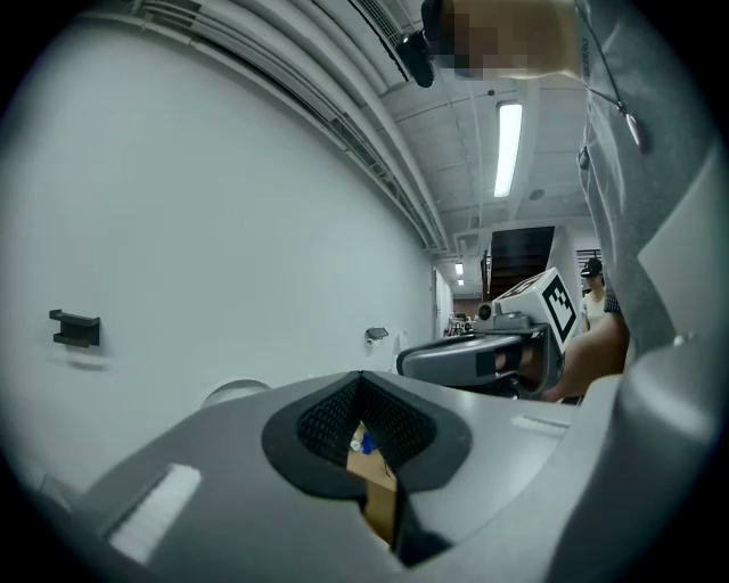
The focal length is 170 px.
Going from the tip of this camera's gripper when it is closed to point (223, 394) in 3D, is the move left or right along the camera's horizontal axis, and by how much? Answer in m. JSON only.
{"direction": "left", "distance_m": 0.407}

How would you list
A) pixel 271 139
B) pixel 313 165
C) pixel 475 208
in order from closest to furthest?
pixel 271 139
pixel 313 165
pixel 475 208

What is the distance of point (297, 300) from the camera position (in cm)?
91.4

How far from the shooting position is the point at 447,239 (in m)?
2.723

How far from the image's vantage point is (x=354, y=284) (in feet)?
4.370

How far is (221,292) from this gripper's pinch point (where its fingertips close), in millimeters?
760

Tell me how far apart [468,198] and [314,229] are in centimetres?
226.4

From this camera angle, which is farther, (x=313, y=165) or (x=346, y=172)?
(x=346, y=172)

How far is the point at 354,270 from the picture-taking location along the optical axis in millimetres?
1344

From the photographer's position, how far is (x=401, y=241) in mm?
2209

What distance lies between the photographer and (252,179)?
0.703 metres

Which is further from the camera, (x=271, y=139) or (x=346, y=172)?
(x=346, y=172)

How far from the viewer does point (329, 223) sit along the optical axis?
3.771 feet

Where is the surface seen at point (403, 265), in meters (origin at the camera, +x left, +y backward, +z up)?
(-0.593, -2.193, 0.303)

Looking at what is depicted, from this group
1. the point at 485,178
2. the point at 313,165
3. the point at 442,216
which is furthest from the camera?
the point at 442,216

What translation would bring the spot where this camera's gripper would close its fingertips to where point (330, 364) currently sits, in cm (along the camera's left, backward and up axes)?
(19.0, -95.4, -44.9)

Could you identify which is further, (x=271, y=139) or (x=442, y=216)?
(x=442, y=216)

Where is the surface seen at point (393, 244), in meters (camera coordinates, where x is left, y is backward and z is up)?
(-0.417, -1.988, 0.535)

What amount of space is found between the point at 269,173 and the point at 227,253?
1.682ft

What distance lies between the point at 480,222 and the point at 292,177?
2791 mm

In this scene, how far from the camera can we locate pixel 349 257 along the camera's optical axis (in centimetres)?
129.7

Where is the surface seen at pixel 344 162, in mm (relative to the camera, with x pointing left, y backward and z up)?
(125, -1324, 1134)

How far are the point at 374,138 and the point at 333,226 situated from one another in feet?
2.636

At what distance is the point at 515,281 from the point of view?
2848 mm

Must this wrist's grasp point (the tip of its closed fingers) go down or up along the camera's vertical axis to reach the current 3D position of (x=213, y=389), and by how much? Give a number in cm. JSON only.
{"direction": "down", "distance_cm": 22.9}

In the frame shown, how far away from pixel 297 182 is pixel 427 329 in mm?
3000

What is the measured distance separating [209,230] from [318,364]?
35.84 inches
